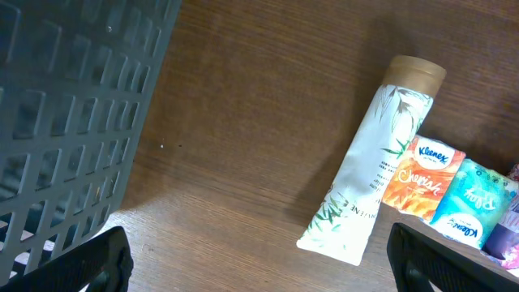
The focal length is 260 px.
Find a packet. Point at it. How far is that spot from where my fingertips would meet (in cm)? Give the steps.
Where the fingertips would meet: at (257, 239), depth ≈ 9.5 cm
Packet: at (431, 161), depth ≈ 25.4 cm
Ahead = object depth − fingertip depth = 25.4 − 9.5 = 15.9 cm
Right of the fingertips ≈ 16.7 cm
Down from the fingertips ≈ -1.9 cm
Total distance = √(ahead² + right² + down²) = √(15.9² + 16.7² + (-1.9)²) = 23.1 cm
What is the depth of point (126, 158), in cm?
28.2
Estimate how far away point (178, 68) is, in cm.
30.0
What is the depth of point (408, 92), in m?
0.227
